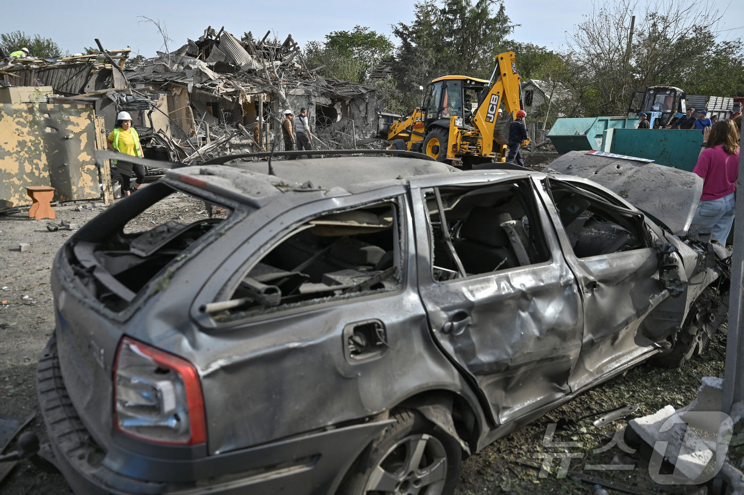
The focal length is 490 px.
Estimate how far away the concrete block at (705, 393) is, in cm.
276.2
